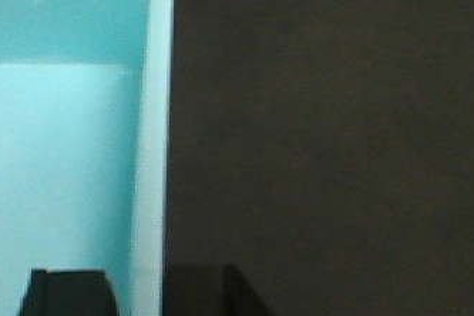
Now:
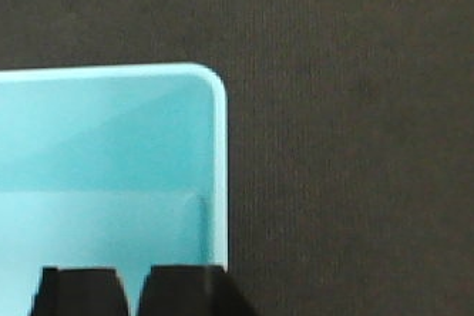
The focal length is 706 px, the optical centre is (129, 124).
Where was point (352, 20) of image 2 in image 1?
[276, 156]
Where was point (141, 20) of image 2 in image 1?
hidden
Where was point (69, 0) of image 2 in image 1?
hidden
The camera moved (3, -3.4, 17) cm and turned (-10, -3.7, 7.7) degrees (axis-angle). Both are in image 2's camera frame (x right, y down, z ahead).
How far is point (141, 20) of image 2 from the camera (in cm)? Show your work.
In image 1: hidden, so can't triangulate
Depth ~ 40.0 cm
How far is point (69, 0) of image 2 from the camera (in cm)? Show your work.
In image 1: hidden, so can't triangulate
Depth ~ 41.3 cm
